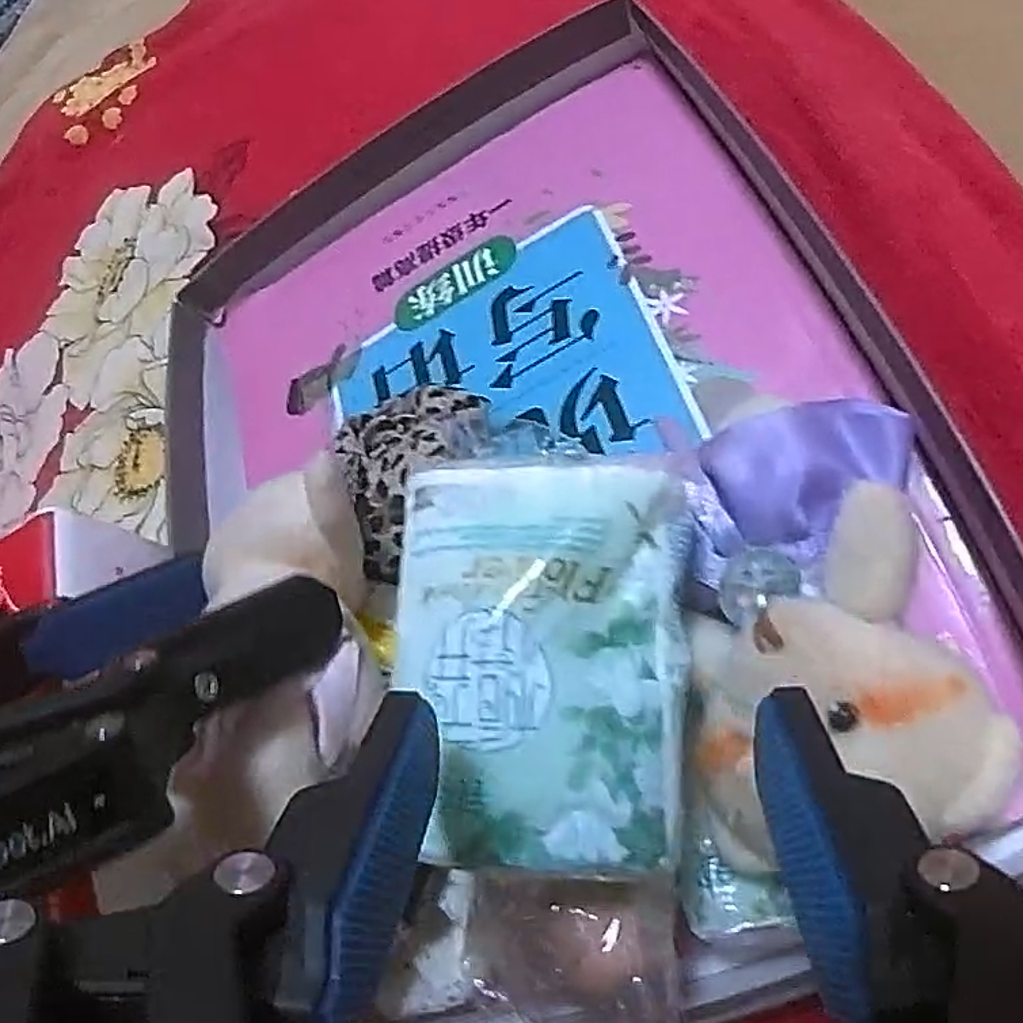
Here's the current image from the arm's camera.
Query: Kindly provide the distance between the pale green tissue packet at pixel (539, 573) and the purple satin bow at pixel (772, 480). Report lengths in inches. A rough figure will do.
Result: 2 in.
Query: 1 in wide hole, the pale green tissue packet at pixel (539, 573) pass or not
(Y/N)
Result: N.
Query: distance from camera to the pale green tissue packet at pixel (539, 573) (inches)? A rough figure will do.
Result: 6 in.
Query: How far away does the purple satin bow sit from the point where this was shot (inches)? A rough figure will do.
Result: 6 in.
